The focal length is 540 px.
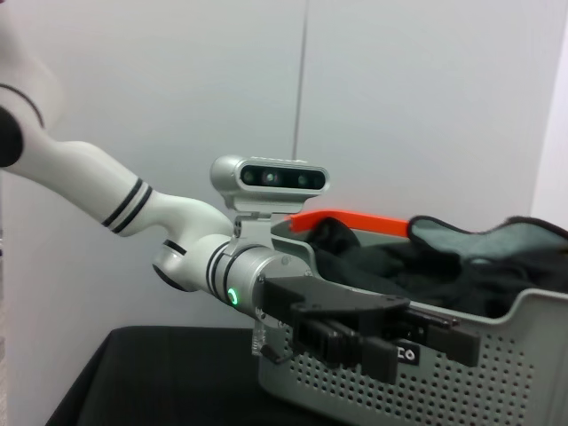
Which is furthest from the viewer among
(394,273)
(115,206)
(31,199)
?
(31,199)

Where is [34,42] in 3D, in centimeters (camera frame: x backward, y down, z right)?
(-75.5, -24.0, -35.6)

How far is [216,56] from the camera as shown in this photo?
783 mm

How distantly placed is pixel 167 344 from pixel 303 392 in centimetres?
25.7

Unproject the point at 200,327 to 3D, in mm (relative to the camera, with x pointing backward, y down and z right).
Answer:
(-852, 178, -142)

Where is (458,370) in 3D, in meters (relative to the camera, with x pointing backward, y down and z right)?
(-0.538, 0.155, 0.167)

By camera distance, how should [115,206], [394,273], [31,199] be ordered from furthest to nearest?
1. [31,199]
2. [394,273]
3. [115,206]

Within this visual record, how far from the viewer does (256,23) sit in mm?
780

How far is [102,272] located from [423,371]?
0.505 m

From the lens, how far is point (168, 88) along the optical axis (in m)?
0.785

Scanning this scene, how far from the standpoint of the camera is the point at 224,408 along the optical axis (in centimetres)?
63.1

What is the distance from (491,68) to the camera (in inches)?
32.66

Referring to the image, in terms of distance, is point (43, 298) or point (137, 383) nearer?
point (137, 383)

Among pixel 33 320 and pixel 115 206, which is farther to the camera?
pixel 33 320

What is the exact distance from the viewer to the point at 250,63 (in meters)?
0.790

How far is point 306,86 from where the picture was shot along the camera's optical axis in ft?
2.645

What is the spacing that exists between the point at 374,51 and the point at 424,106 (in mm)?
114

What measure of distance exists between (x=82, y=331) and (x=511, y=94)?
75.8cm

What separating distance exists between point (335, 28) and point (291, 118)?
0.144 m

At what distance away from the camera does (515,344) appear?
51.4cm

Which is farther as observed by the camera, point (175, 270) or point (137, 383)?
point (137, 383)

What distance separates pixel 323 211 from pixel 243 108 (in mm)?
199

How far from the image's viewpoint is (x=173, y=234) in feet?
1.748
